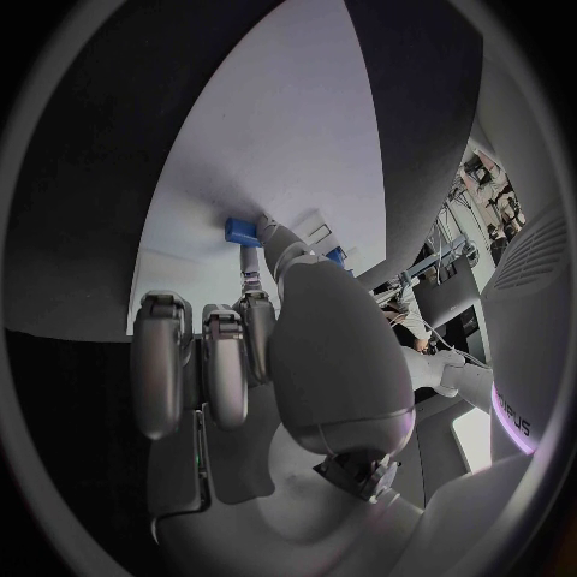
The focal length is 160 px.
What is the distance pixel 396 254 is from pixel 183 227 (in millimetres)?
418

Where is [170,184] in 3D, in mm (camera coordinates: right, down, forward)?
(-63, -46, 70)

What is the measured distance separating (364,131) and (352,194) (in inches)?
1.97

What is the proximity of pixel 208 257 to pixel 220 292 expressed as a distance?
0.07m

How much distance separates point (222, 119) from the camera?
0.183 feet

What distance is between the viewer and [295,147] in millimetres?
79

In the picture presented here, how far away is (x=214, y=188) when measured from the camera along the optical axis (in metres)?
0.08

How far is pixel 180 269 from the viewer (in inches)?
5.24

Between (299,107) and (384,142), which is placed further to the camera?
(384,142)

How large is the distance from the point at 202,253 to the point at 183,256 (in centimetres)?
1.7

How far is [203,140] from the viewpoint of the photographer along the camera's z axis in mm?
60

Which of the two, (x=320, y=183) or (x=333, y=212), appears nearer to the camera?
(x=320, y=183)

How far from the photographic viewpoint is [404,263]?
0.45m

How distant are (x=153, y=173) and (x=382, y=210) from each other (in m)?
0.21

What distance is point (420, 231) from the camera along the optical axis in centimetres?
25.9

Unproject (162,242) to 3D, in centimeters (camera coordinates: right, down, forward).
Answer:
(-9.1, -2.7, 10.0)

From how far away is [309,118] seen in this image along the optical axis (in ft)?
0.22

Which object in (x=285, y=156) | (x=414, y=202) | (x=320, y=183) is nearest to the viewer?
(x=285, y=156)

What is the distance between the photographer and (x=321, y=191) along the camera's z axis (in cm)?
11.4

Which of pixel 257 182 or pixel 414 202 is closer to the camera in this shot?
pixel 257 182

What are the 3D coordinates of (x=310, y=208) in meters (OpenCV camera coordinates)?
(0.022, -0.052, 0.126)

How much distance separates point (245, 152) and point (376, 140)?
90mm

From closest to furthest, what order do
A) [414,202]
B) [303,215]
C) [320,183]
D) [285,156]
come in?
[285,156]
[320,183]
[303,215]
[414,202]
